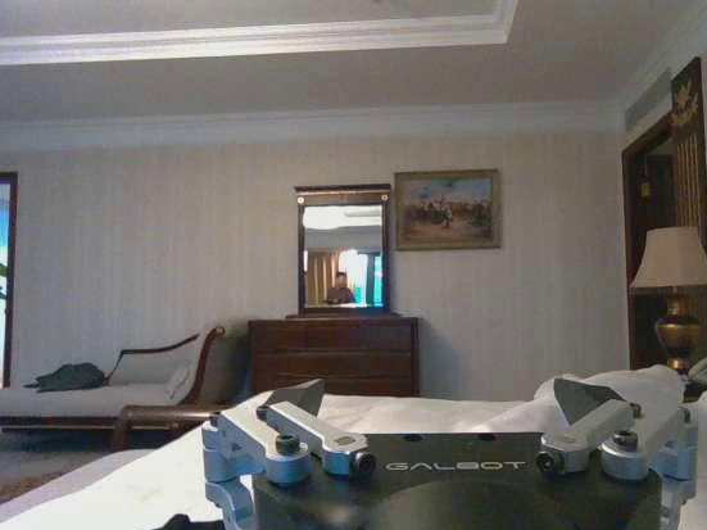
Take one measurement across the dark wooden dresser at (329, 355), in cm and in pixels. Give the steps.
Actual span ≈ 110.5 cm
Opposite edges: (250, 355), (417, 355)
Span in the image = 417 − 250 = 167 px
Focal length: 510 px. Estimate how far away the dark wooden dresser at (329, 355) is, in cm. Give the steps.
Depth = focal length × actual span ÷ span in the image = 510 × 110.5 ÷ 167 = 337.5 cm
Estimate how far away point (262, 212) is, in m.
3.88
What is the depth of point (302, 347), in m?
3.32
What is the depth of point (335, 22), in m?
2.88
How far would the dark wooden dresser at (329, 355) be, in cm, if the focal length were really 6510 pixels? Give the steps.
Depth = focal length × actual span ÷ span in the image = 6510 × 110.5 ÷ 167 = 4307.5 cm
